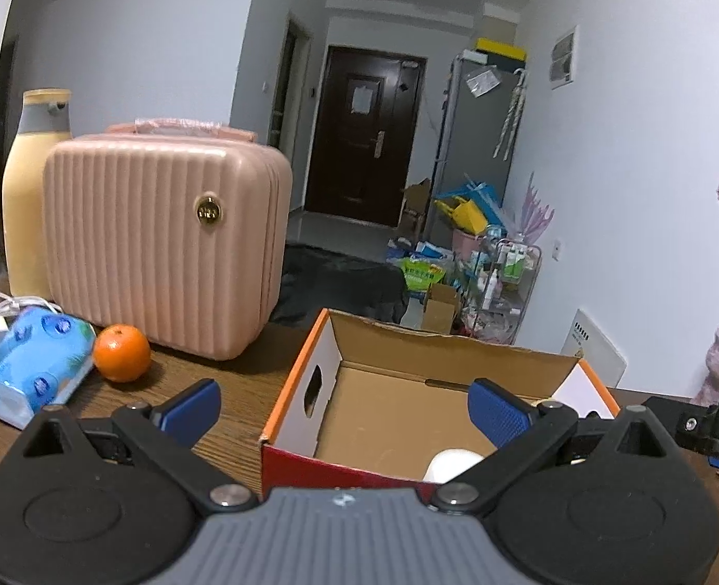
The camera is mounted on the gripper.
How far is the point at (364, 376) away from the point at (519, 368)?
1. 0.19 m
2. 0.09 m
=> 1
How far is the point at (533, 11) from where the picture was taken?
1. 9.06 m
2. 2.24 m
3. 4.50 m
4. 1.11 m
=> 2
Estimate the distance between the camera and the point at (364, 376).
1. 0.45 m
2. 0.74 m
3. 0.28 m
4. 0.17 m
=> 1
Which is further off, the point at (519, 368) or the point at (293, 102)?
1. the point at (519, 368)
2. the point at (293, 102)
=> 2
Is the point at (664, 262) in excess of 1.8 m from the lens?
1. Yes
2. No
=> 2
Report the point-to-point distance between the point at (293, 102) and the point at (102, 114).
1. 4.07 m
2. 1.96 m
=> 2
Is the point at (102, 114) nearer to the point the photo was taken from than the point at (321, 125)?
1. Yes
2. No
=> 1
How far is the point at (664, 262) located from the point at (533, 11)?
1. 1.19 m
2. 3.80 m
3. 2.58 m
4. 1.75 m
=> 3
